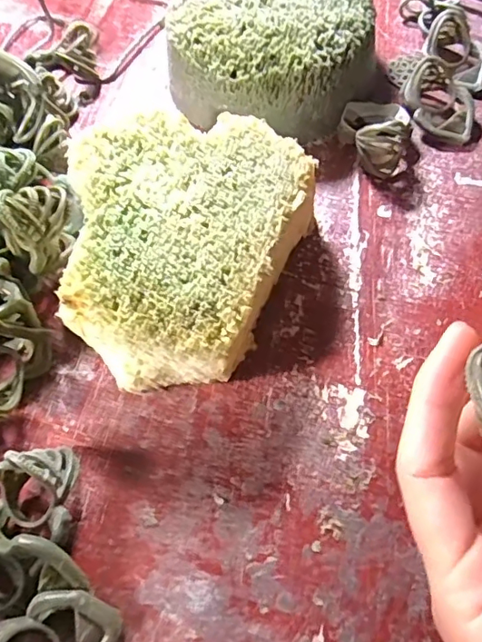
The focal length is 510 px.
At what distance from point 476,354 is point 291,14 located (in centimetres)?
18.9

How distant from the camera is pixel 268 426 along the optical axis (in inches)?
7.98

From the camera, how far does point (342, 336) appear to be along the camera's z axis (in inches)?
8.43

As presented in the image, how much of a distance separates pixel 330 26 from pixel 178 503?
21.6 cm

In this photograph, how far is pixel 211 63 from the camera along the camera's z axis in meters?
0.23

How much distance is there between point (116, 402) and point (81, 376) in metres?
0.02

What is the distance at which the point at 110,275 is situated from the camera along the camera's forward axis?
18.7 cm

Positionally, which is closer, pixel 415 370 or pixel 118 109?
pixel 415 370

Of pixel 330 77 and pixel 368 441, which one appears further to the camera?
pixel 330 77

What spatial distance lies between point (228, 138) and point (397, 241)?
3.52 inches

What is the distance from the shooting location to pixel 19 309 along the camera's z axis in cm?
20.6

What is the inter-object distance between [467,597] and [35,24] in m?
0.36

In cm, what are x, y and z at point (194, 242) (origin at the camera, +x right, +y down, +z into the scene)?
(-1.7, -2.9, 19.0)

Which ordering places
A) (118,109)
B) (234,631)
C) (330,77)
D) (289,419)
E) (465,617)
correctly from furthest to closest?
(118,109) → (330,77) → (289,419) → (234,631) → (465,617)

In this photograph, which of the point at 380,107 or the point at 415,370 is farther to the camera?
the point at 380,107

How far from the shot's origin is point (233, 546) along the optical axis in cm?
18.8

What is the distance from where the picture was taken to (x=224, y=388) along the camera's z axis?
0.21 m

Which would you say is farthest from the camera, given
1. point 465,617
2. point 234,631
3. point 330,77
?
point 330,77

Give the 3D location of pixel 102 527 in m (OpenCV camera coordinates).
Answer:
(-0.050, 0.073, 0.195)

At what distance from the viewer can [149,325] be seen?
0.591ft

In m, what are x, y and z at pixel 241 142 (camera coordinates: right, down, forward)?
(0.000, -0.074, 0.207)

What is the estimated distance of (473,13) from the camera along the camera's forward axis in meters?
0.28

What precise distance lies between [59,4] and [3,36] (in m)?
0.04
